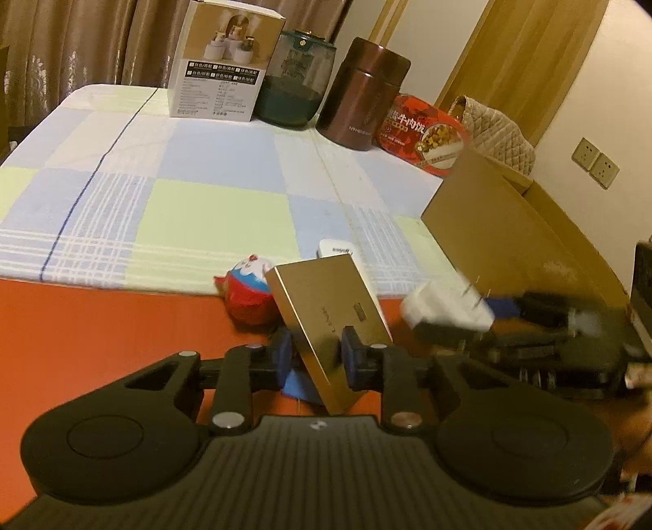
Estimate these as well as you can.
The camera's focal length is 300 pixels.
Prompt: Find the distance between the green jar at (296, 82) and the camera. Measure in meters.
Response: ~0.419 m

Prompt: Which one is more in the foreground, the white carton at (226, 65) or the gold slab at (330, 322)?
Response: the gold slab

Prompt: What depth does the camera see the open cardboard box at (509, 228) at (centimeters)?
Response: ~28.3 cm

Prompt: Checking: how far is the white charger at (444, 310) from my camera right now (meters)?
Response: ~0.185 m

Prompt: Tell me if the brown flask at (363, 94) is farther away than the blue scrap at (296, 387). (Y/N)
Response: Y

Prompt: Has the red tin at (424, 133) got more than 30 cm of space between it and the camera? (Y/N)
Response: Y

